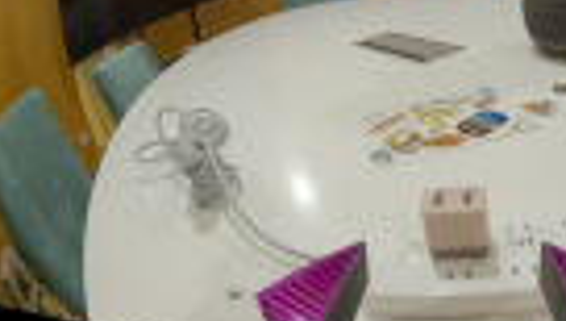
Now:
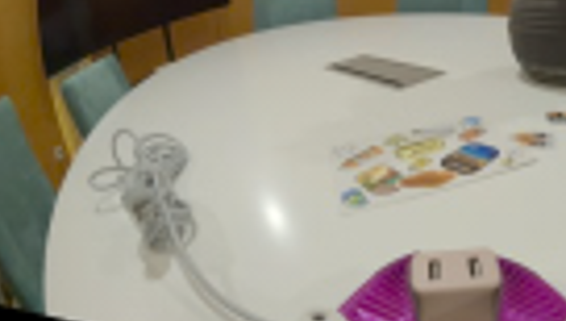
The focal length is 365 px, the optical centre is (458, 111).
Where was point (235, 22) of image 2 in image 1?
[261, 3]
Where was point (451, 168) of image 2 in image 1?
[465, 131]
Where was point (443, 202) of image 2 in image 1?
[457, 159]
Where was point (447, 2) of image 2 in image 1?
out of view
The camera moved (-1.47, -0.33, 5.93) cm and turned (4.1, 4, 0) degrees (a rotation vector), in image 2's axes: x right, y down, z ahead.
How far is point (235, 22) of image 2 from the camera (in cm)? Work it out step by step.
Match in image 1: (261, 3)
Lens distortion: too large to triangulate
Estimated depth ~ 278.0 cm
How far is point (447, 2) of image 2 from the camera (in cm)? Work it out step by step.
Match in image 1: out of view, so can't triangulate
Estimated depth ~ 169.3 cm
